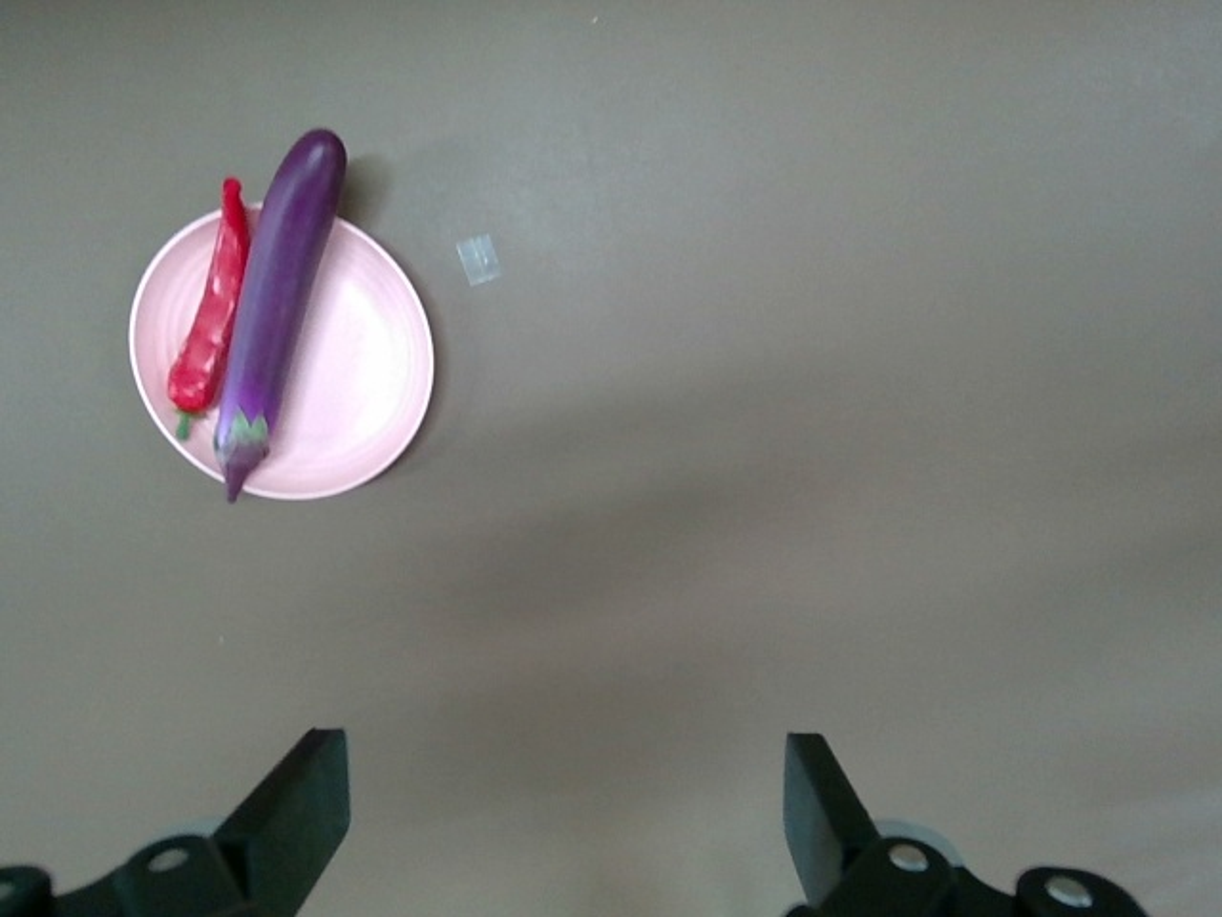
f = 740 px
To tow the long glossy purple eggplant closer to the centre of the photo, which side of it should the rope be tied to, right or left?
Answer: Right.
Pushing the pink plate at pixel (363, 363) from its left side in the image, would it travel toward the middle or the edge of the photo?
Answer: The middle.
